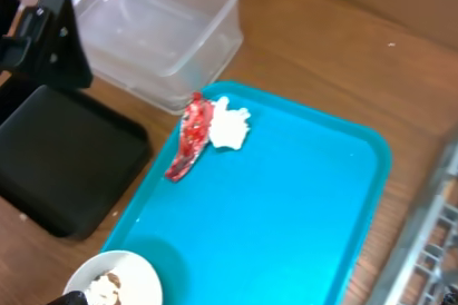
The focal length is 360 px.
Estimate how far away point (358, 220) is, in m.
0.474
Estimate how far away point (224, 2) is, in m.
0.550
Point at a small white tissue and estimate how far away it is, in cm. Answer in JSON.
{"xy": [229, 129], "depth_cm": 51.5}
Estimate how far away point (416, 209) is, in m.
0.440
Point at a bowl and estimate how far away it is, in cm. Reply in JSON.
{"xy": [137, 274], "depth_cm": 45.5}
